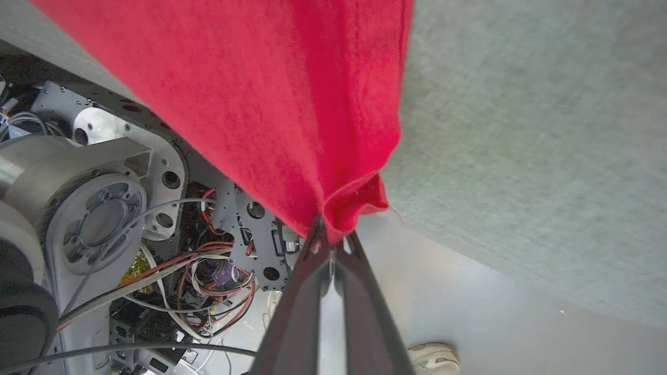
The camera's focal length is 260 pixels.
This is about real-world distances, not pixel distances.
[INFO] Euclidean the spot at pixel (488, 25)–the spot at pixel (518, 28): 0.8 centimeters
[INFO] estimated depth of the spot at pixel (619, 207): 8.9 centimeters
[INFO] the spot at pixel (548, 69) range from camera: 7.3 centimeters
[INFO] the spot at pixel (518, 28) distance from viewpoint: 6.9 centimeters
